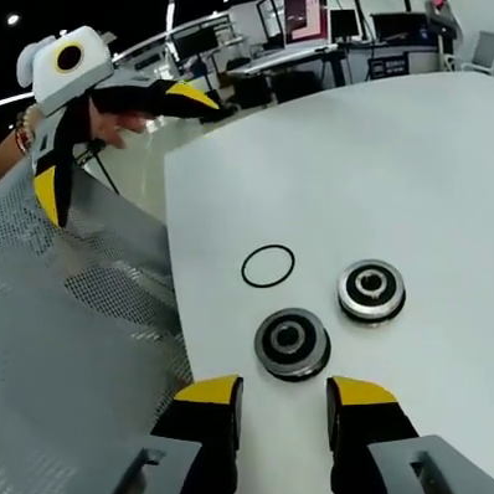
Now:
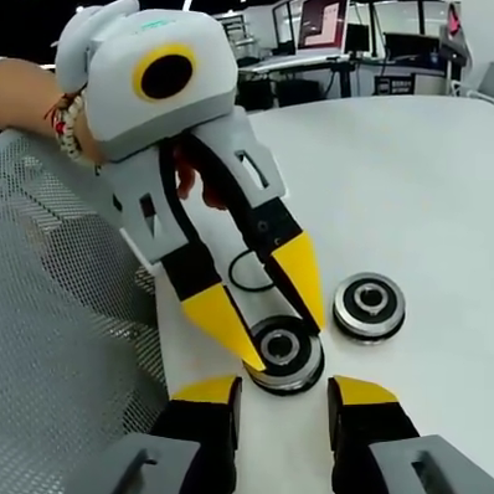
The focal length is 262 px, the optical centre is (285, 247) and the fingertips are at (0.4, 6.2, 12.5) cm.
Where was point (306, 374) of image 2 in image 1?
[314, 360]
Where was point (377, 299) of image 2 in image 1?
[377, 284]
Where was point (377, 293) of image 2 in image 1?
[377, 278]
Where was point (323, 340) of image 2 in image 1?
[328, 327]
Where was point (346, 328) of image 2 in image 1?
[350, 312]
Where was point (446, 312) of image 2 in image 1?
[445, 290]
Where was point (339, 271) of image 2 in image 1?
[341, 261]
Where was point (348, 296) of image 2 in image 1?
[350, 282]
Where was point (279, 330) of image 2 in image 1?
[287, 322]
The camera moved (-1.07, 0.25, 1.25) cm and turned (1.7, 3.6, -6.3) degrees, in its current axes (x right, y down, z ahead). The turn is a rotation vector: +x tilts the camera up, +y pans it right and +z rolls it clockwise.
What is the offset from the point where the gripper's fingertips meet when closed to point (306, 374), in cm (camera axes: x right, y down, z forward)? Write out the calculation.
Match in image 1: (314, 360)
Lens distortion: too large to triangulate
Depth ~ 11.7 cm
Right of the camera ~ 1.0 cm
Down from the camera ~ 6.2 cm
Offset = (right, down, depth) - fingertips = (1.0, 6.2, 11.7) - (0.4, 6.2, 12.5) = (0.6, 0.0, -0.8) cm
Between the fingers? yes
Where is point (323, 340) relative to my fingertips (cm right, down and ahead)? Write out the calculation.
Match in image 1: (328, 327)
Lens distortion: small
With the camera's turn undone = (328, 327) rotated by (-1.7, -3.6, 6.3) degrees = (302, 338)
Disparity in x = 302 - 323 = -21 px
Pixels from centre = 302 - 285 = 17 px
Depth = (focal length * move right - pixels from centre * move ahead) / disparity = (262 * (-1.07) - 17 * 1.25) / (-21) = (-280.34 - 21.25) / (-21) = -301.59 / (-21) = 14.4 cm
Right of the camera ~ 2.2 cm
Down from the camera ~ 5.4 cm
Offset = (right, down, depth) - fingertips = (2.2, 5.4, 14.4) - (0.4, 6.2, 12.5) = (1.8, -0.8, 1.9) cm
Between the fingers? no
